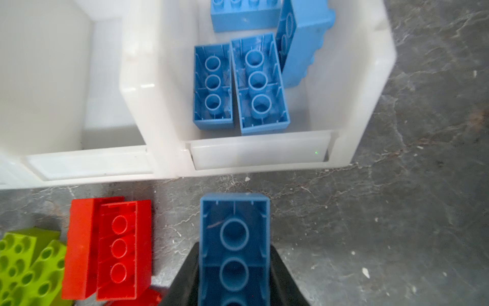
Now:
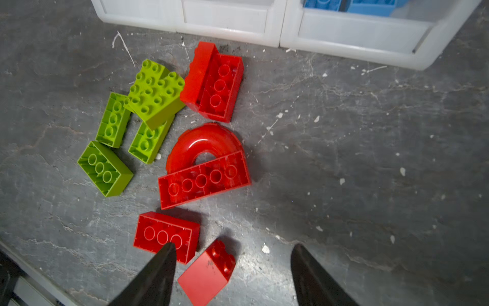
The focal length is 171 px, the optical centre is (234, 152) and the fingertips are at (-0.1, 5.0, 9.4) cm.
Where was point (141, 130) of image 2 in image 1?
out of view
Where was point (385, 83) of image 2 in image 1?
[311, 172]
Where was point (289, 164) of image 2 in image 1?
out of view
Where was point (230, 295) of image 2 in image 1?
out of view
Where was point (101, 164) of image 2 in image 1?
out of view
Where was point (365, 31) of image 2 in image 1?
[268, 151]
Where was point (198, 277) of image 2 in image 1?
out of view
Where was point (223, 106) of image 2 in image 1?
[131, 276]
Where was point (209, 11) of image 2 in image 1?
[70, 162]
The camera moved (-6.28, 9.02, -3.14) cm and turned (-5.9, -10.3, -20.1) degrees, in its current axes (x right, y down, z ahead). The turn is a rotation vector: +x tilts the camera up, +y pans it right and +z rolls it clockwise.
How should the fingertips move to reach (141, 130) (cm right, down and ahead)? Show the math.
Match in image 1: out of view, so can't triangulate
Depth by eye ≈ 21.1 cm
Right of the camera = (x − centre x) × depth / focal length = (141 − 234) × 21.1 / 171 = -11.5 cm
Down from the camera = (y − centre y) × depth / focal length = (130 − 152) × 21.1 / 171 = -2.7 cm
From the fingertips = (right, down, depth) − fingertips = (-11.5, -2.7, 21.1) − (-0.1, 5.0, 9.4) = (-11.4, -7.7, 11.7) cm
Between the fingers? no
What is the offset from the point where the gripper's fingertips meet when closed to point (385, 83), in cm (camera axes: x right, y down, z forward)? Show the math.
Match in image 1: (311, 172)
Lens distortion: small
Corrected for the turn = (311, 172) rotated by (5.9, 10.3, 20.1) degrees = (339, 189)
Disparity in y = 189 − 83 = 106 px
Pixels from centre = 189 − 152 = 37 px
Depth = (focal length × move down − pixels from centre × move ahead) / disparity = (171 × 9.02 − 37 × (-3.14)) / 106 = (1542.42 − (-116.18)) / 106 = 1658.6 / 106 = 15.6 cm
Right of the camera ≈ 13.8 cm
Down from the camera ≈ -6.0 cm
From the fingertips = (right, down, depth) − fingertips = (13.8, -6.0, 15.6) − (-0.1, 5.0, 9.4) = (13.9, -11.0, 6.2) cm
Between the fingers? no
